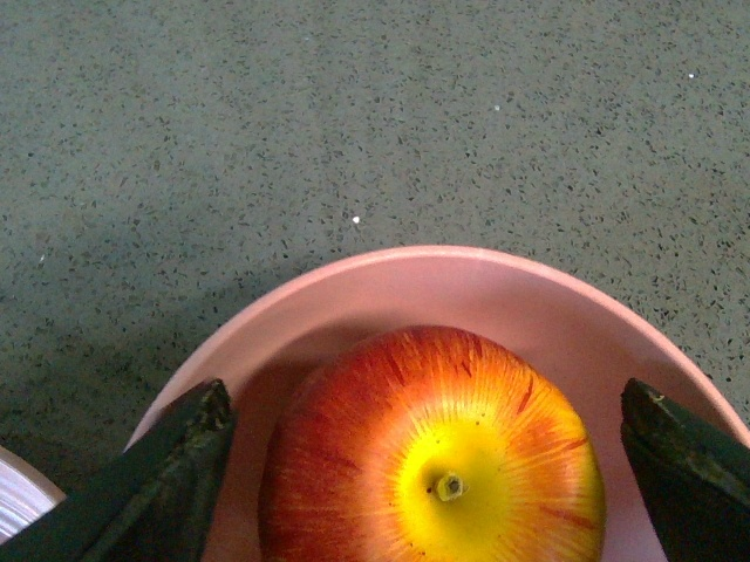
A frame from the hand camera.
Is it necessary for the bowl at (470, 287) to move right to become aligned with the motionless gripper? Answer in JSON.

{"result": false}

When the bowl at (470, 287) is moved to the apple at (433, 452), is the motion up or down in the image? Answer in JSON.

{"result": "down"}

